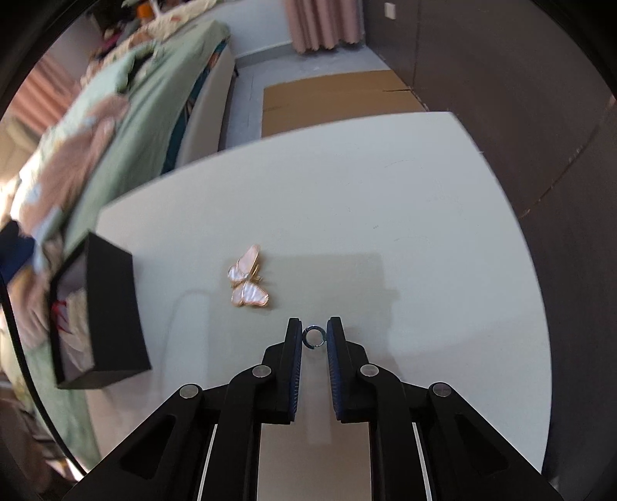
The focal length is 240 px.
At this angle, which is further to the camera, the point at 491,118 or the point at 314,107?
the point at 314,107

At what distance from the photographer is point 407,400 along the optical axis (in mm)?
63

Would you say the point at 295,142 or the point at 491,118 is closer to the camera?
the point at 295,142

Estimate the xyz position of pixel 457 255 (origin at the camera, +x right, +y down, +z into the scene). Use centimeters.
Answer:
(9.8, -0.6, 13.9)

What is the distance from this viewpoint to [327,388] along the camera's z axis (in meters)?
0.13

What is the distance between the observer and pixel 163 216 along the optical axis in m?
0.20

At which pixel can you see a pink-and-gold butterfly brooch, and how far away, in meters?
(249,283), 0.159 meters

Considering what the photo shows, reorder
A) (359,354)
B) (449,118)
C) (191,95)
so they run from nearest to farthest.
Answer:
1. (359,354)
2. (449,118)
3. (191,95)

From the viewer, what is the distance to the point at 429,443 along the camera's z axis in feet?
0.16

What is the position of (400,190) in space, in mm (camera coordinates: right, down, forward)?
(65, -55, 161)

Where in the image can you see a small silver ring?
(315, 337)

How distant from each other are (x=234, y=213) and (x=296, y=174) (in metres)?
0.06

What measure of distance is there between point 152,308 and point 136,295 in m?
0.03

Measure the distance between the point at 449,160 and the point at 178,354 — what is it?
10.54 inches

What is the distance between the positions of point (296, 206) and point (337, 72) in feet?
3.95

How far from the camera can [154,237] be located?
19.1cm

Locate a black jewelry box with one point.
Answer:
(108, 308)

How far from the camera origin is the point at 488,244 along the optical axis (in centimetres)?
13.5

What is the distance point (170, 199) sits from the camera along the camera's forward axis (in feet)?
0.66

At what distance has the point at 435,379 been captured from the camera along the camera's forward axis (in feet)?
0.39

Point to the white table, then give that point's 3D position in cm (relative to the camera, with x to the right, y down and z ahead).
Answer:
(347,185), at (2.6, -6.0, 17.0)
